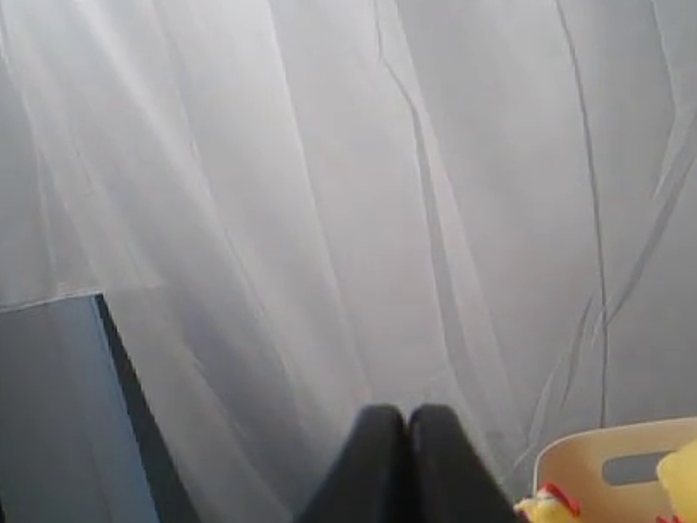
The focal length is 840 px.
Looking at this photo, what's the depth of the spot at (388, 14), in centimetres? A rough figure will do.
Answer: I'd say 85 centimetres.
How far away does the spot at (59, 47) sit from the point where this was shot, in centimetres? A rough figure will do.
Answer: It's 92 centimetres away.
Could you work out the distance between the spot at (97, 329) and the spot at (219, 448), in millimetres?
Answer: Looks like 216 millimetres.
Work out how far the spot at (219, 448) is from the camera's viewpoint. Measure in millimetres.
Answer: Roughly 1038 millimetres.
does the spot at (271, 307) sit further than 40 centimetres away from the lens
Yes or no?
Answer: yes
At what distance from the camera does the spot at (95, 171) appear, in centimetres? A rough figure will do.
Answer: I'd estimate 96 centimetres.
